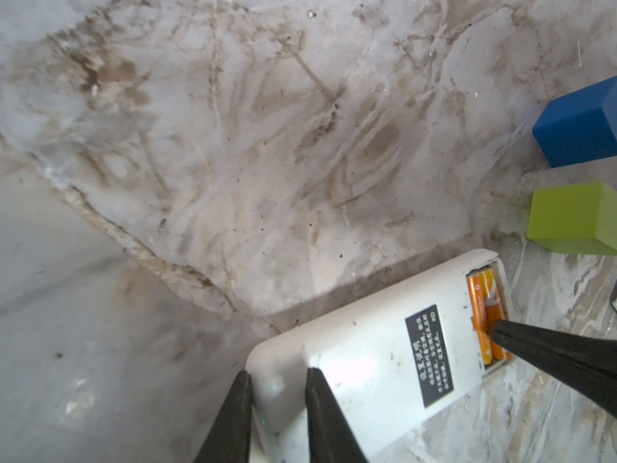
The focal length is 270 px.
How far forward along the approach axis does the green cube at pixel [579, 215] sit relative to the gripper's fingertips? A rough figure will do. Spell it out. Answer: seventy millimetres
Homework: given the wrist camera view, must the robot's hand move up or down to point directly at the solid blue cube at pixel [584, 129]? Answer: up
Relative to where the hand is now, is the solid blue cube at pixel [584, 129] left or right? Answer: right
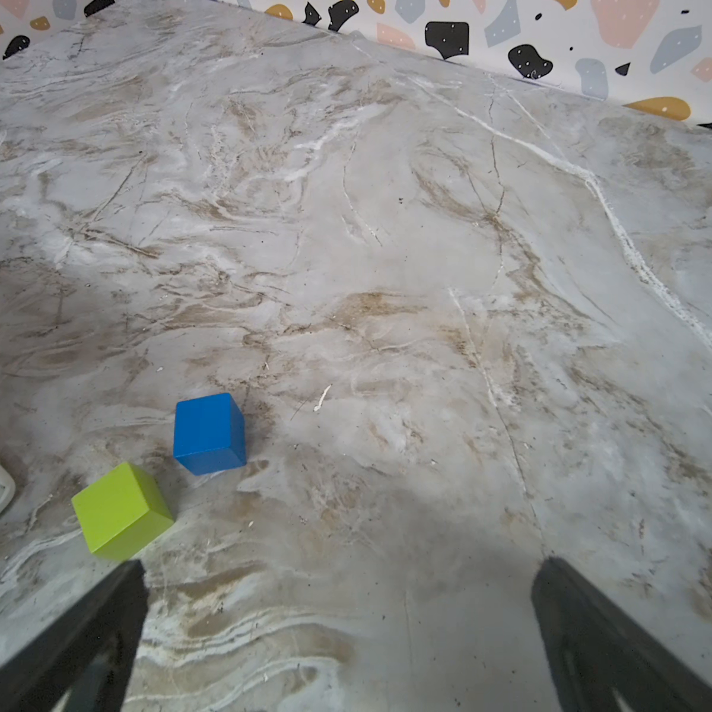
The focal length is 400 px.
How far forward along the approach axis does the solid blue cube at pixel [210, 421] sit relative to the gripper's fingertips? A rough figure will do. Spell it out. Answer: one hundred twelve millimetres
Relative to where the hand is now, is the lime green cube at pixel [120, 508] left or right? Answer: left
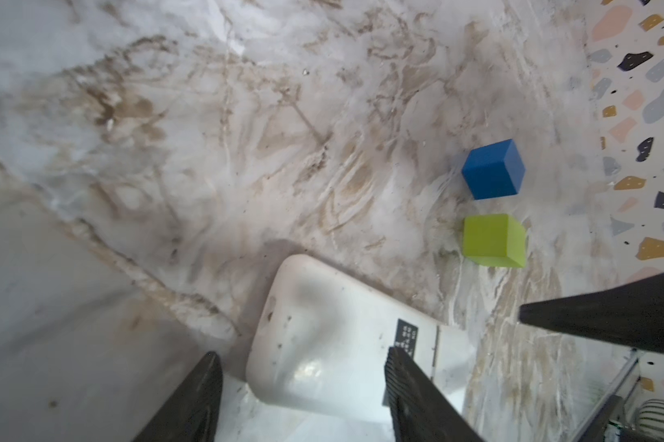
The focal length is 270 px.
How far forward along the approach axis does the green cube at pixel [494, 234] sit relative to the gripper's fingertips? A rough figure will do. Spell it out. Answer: one hundred five millimetres
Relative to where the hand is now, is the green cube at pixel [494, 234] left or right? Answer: right
